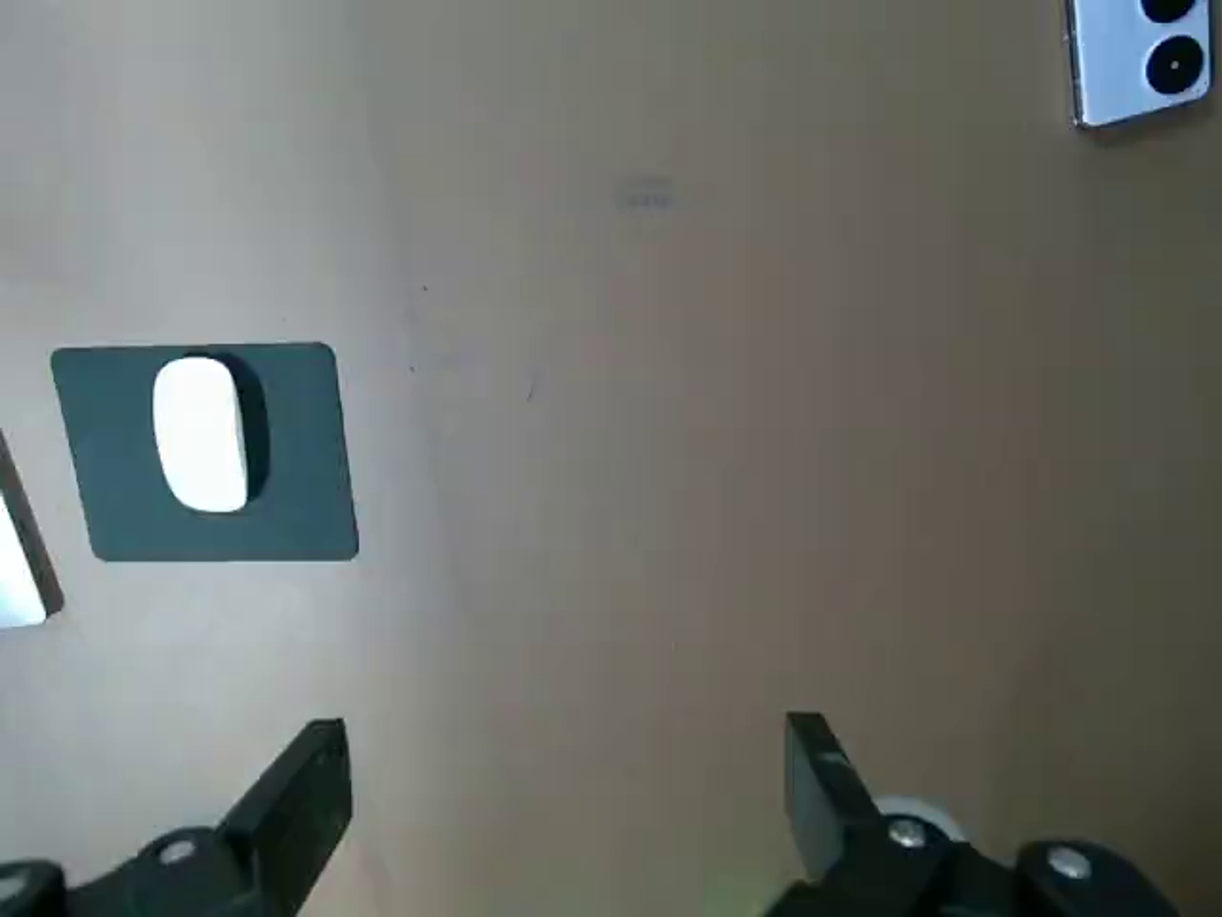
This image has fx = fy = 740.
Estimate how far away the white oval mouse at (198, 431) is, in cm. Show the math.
Real size ≈ 11.1 cm
Edge pixels: (190, 357), (207, 511)
Size in the image = √((207 - 190)² + (511 - 357)²) = 155 px
Distance from the camera = focal length · real size / size in the image = 740 · 11.1 / 155 = 53.0 cm
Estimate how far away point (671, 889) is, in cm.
62.7
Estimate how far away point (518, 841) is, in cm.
62.1
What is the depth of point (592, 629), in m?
0.568
